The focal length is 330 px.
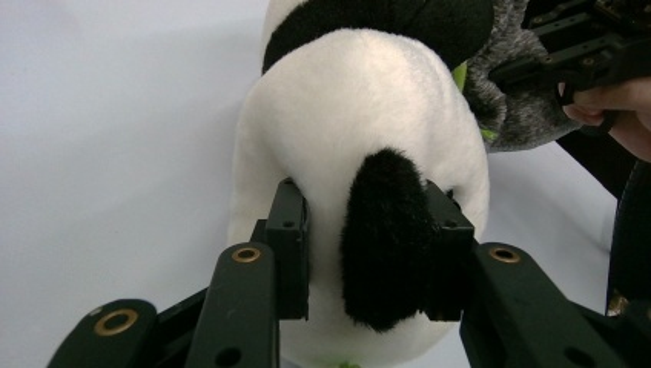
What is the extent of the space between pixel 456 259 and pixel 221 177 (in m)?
0.163

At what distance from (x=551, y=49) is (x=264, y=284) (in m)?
0.277

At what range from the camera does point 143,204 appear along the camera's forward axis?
0.176 m

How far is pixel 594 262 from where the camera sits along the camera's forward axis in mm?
353

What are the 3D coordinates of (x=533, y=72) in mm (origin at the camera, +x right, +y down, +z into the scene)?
(139, -75, 221)

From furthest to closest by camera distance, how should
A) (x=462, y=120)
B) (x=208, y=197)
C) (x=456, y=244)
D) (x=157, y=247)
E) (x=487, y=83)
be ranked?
(x=487, y=83)
(x=208, y=197)
(x=157, y=247)
(x=462, y=120)
(x=456, y=244)

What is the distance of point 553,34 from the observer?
0.770 ft

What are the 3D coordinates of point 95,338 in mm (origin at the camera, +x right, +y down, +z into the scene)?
(-36, 24, 51)

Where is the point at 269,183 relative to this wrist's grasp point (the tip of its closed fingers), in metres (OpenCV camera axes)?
(-0.029, -0.008, 0.002)

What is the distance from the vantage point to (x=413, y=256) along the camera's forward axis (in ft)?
0.255

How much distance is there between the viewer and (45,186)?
0.160m

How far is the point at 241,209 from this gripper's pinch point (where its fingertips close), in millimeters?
45

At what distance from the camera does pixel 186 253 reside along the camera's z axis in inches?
6.83

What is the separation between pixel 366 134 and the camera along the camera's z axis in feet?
0.281

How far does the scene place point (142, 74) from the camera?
21.9cm

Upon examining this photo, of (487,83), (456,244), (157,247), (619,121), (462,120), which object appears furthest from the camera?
(619,121)

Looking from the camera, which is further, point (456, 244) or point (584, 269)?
point (584, 269)

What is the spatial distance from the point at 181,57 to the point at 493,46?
8.74 inches

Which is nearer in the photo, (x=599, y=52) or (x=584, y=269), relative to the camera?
(x=599, y=52)

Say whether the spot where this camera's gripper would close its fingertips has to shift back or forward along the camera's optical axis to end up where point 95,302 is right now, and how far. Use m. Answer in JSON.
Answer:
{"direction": "forward", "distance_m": 0.032}

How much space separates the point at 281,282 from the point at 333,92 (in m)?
0.050

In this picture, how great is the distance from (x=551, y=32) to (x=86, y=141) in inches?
12.09

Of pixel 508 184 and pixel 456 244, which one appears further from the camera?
pixel 508 184

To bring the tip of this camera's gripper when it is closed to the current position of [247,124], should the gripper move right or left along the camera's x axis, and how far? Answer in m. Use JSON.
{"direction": "left", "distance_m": 0.035}

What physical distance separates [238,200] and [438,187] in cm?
7.6

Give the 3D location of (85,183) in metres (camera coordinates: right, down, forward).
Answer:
(-0.122, -0.001, 0.168)

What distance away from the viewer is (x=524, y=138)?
0.805 ft
